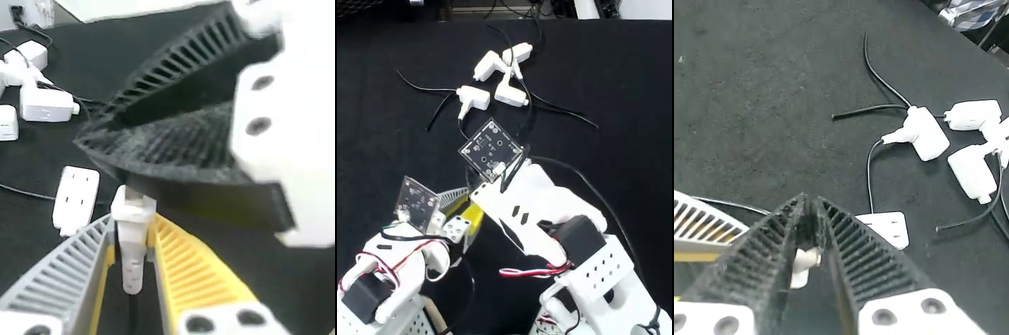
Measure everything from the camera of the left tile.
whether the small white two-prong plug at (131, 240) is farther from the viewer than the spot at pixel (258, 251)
no
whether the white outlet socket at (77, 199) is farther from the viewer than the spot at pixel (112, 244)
yes
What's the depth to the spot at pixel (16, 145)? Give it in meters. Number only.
0.322
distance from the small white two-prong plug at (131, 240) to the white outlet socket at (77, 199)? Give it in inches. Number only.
6.3
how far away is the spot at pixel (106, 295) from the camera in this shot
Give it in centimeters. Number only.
24.1
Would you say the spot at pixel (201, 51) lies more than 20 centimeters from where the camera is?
no
